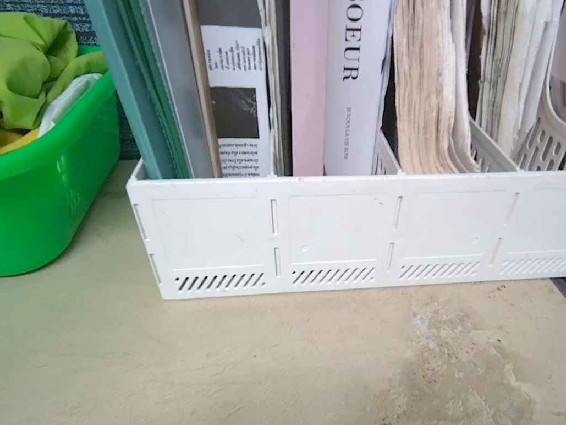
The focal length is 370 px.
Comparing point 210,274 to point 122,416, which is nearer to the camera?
point 122,416

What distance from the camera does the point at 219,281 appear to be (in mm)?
268

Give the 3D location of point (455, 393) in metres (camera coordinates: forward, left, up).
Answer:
(0.205, -0.104, -0.102)

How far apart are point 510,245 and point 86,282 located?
318mm

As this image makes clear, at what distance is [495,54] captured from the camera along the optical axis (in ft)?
0.857

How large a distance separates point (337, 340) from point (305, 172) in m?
0.106

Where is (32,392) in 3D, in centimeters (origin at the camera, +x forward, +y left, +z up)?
(22.6, 14.1, -9.7)

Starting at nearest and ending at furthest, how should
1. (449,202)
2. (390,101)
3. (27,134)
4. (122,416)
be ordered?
(122,416)
(449,202)
(390,101)
(27,134)

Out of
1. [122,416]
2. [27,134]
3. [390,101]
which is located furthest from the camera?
[27,134]

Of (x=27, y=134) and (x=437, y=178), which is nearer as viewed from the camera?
(x=437, y=178)

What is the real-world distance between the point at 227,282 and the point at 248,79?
131mm

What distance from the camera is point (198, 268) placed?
26.2cm

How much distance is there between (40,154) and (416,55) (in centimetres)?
24.0

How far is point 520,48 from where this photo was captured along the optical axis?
0.255 m

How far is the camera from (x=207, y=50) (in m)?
0.254

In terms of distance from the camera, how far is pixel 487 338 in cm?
23.4

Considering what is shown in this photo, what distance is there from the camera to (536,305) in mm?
253

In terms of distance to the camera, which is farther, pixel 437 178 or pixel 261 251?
pixel 261 251

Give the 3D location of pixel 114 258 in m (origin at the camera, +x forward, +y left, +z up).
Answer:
(0.316, 0.132, -0.036)

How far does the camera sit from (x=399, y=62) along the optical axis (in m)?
0.237

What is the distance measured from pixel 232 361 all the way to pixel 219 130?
150mm

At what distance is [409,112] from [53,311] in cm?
27.1

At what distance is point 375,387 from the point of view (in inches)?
8.36
